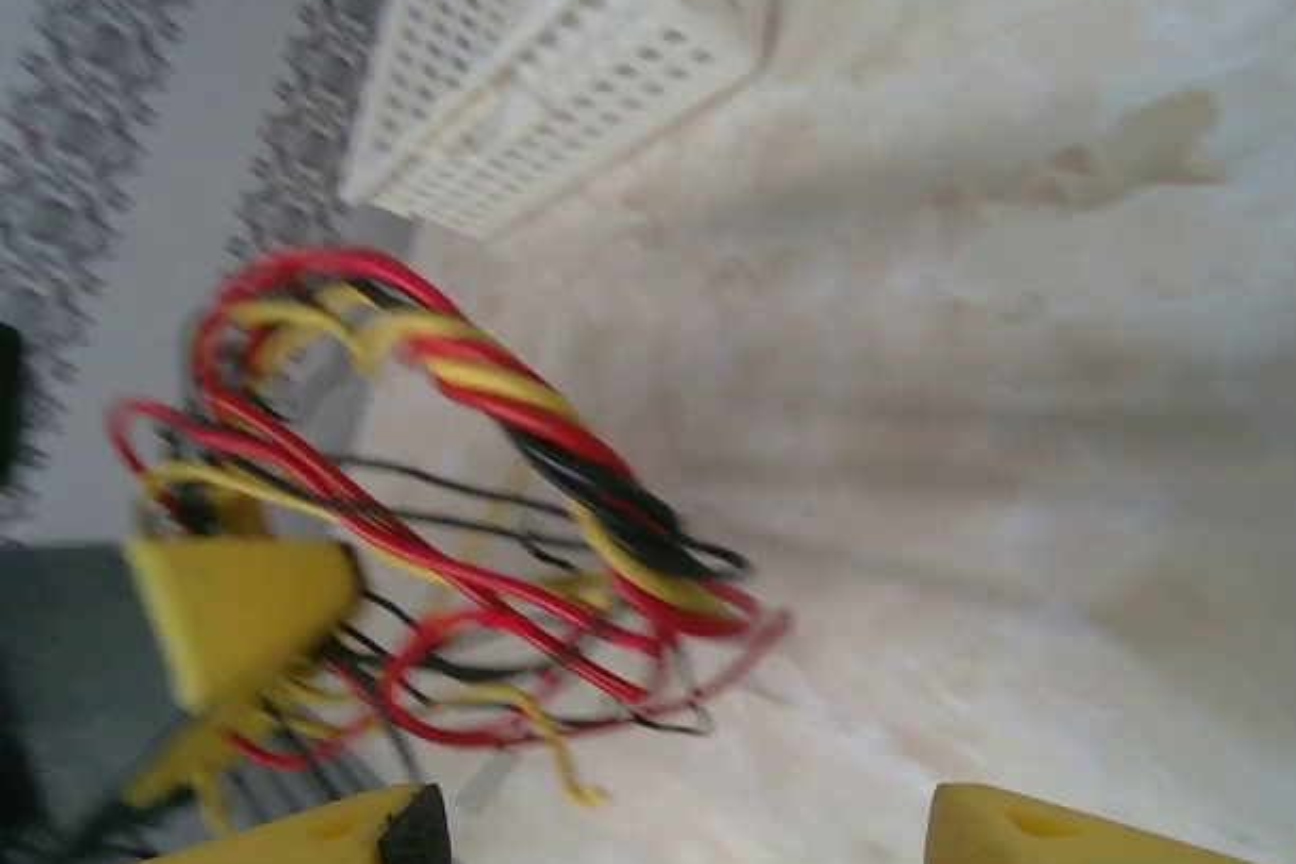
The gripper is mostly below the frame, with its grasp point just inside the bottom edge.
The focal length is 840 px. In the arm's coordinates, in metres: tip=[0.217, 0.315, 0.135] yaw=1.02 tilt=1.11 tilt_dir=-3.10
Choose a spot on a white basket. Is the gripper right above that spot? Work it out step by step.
White basket: at (503, 94)
Going straight down, the gripper lands at: (1143, 828)
Gap right in the image ≈ -0.168 m
Gap up in the image ≈ 0.291 m
Image right, in the arm's axes = (cos(yaw), sin(yaw)) = (cos(1.02), sin(1.02)) = (0.523, 0.852)
Image up, in the arm's axes = (-sin(yaw), cos(yaw)) = (-0.852, 0.523)
Move = gap right × image right + gap up × image up = -0.168 × (0.523, 0.852) + 0.291 × (-0.852, 0.523) = (-0.336, 0.009) m
Goal = tip + move = (0.217, 0.315) + (-0.336, 0.009) = (-0.119, 0.324) m
Distance to move = √((-0.336)² + 0.009²) = 0.336 m
Lined up (within 0.02 m)? 0.336 ≥ 0.02, so no
